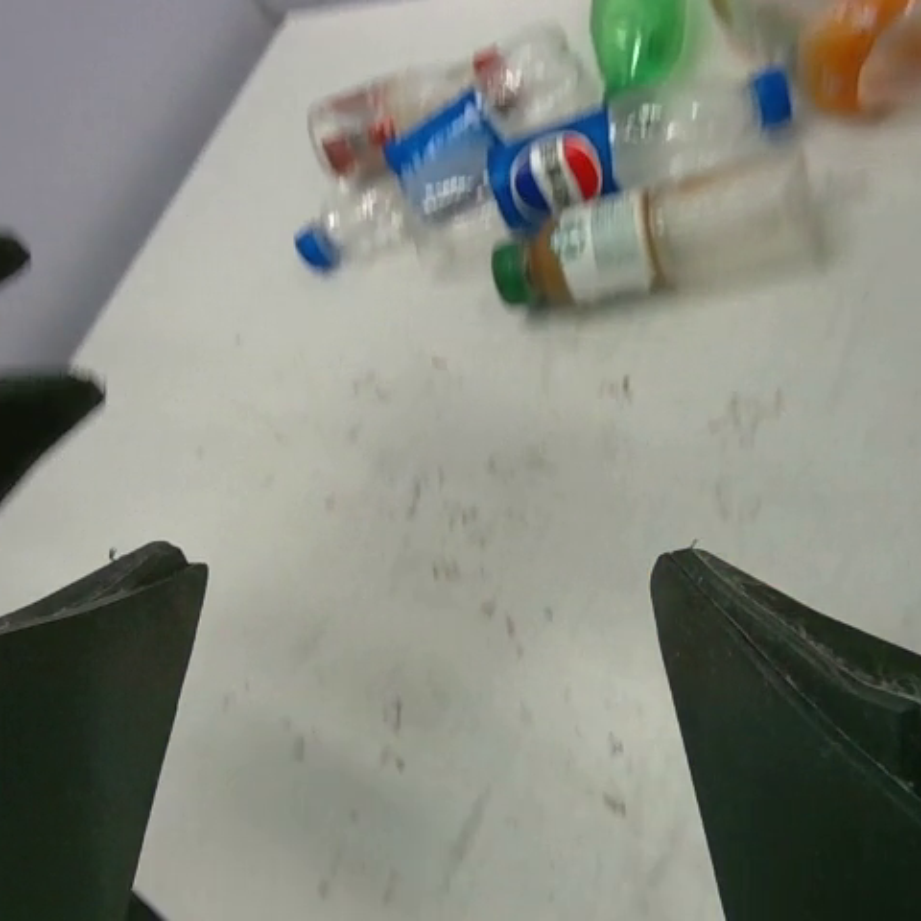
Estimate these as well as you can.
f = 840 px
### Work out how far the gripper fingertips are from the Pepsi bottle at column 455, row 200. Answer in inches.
17.4 inches

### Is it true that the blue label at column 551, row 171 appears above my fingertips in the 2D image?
Yes

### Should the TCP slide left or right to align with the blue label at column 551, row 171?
Right

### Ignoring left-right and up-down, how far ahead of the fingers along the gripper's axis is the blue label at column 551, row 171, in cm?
35.4 centimetres

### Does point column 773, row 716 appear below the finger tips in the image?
Yes

